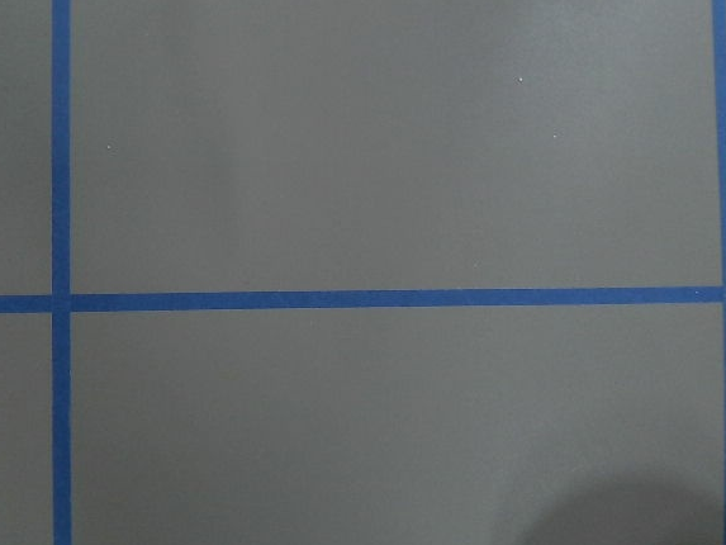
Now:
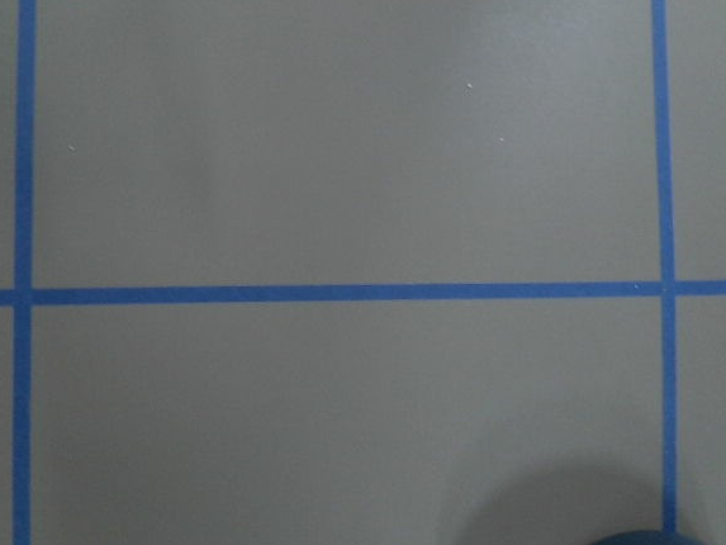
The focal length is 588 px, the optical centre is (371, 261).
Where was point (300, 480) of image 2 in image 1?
[345, 494]
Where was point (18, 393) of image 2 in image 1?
[56, 402]
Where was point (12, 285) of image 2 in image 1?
[50, 291]
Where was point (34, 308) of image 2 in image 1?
[73, 315]
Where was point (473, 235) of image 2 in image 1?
[524, 238]
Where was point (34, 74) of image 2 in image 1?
[71, 73]
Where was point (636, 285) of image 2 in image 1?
[697, 291]
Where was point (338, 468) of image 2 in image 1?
[384, 481]
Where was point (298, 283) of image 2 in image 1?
[342, 288]
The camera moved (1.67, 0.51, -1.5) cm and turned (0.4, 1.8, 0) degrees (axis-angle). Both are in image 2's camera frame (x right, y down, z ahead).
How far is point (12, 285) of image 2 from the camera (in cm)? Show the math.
Match in image 1: (50, 291)
Lens distortion: small
With the camera's turn undone = (50, 291) rotated by (-0.4, -1.8, 0) degrees = (25, 296)
Parallax in x = 25 − 12 = 13 px
Pixels from centre = 25 − 371 = -346 px
Depth = (focal length × move right − pixels from centre × move ahead) / parallax = (588 × 1.67 − (-346) × (-1.5)) / 13 = (981.96 − 519) / 13 = 462.96 / 13 = 35.6 cm
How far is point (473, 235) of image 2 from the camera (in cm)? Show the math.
Match in image 1: (524, 238)
Lens distortion: small
With the camera's turn undone = (524, 238) rotated by (-0.4, -1.8, 0) degrees = (504, 242)
Parallax in x = 504 − 473 = 31 px
Pixels from centre = 504 − 371 = 133 px
Depth = (focal length × move right − pixels from centre × move ahead) / parallax = (588 × 1.67 − 133 × (-1.5)) / 31 = (981.96 − (-199.5)) / 31 = 1181.46 / 31 = 38.1 cm
